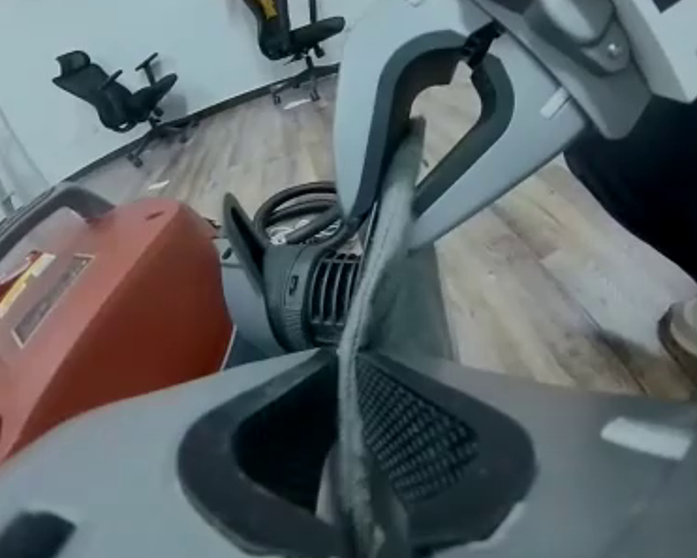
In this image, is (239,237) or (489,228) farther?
(489,228)

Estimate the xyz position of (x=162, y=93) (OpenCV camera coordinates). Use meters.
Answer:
(-1.489, -1.398, 1.662)

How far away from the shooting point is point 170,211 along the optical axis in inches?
5.21

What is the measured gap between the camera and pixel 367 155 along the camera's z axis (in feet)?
0.352

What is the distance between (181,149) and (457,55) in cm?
216.9

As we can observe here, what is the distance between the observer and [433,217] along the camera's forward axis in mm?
112

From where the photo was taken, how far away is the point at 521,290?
20.73 inches

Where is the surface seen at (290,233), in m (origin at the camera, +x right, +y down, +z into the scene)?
(-0.133, -0.100, 0.633)

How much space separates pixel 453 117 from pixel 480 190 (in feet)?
4.073

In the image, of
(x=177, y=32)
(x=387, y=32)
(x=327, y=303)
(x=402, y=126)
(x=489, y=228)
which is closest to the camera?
(x=387, y=32)

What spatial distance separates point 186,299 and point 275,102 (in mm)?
2148

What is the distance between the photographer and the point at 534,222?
0.615 metres

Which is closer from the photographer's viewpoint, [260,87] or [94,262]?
[94,262]

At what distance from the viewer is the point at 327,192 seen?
814 millimetres

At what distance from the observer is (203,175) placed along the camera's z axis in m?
1.266

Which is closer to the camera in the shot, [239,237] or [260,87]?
[239,237]

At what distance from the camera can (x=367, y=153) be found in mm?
107

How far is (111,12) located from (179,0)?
606 mm

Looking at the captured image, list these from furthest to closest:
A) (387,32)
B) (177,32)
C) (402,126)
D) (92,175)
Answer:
(92,175) → (177,32) → (402,126) → (387,32)

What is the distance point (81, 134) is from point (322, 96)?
2388 mm

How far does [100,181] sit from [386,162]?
9.230 feet

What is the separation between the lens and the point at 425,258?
13.2 centimetres

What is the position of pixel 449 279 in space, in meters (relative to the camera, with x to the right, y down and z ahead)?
(0.212, 0.004, 0.586)
